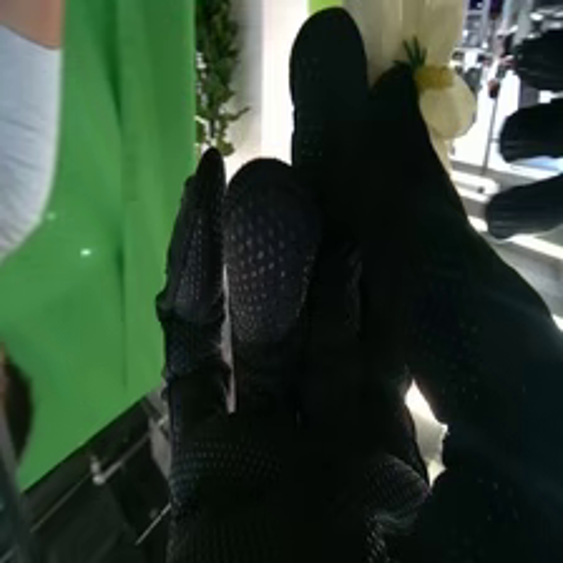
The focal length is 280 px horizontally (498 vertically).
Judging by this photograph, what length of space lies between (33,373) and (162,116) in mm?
757

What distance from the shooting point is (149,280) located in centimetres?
130.2

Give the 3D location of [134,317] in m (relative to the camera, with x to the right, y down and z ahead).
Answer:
(-0.690, 0.100, 1.303)

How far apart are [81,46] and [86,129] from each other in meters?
0.157

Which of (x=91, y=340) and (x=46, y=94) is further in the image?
(x=91, y=340)

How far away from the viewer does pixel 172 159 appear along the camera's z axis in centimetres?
123.2

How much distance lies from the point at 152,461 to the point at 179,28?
2.160m

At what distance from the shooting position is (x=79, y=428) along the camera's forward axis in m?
1.259

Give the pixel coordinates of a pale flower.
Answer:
[448,109]

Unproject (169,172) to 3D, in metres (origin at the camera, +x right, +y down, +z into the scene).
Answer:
(-0.501, -0.264, 1.239)

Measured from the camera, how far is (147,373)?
1.405m

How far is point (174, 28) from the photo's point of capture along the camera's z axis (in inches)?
44.22

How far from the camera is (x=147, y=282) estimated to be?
1296 millimetres

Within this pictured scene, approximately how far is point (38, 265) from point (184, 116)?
624mm

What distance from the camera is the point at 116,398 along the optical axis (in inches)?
52.80

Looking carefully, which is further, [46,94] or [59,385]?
[59,385]

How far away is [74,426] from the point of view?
1.243 meters
